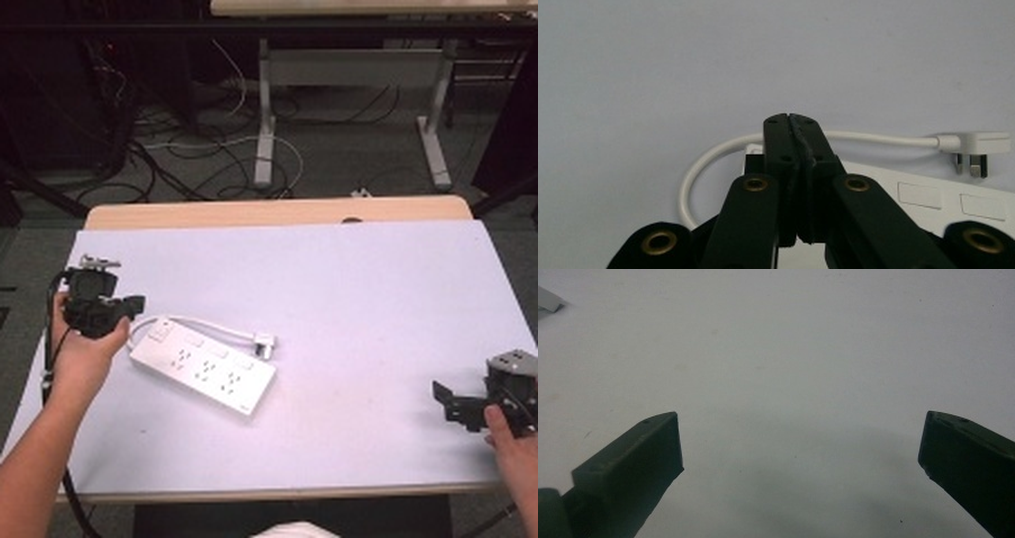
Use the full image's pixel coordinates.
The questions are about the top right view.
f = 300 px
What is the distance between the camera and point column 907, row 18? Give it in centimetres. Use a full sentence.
The camera is separated from point column 907, row 18 by 32.0 cm.
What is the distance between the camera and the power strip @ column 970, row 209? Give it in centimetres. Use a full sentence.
The camera is separated from the power strip @ column 970, row 209 by 20.1 cm.
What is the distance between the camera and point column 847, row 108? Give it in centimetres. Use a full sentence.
The camera is separated from point column 847, row 108 by 25.9 cm.
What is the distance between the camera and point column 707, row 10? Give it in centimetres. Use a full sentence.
The camera is separated from point column 707, row 10 by 29.0 cm.
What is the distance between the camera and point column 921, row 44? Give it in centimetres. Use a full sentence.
The camera is separated from point column 921, row 44 by 30.5 cm.
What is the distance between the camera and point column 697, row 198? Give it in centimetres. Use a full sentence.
The camera is separated from point column 697, row 198 by 20.7 cm.
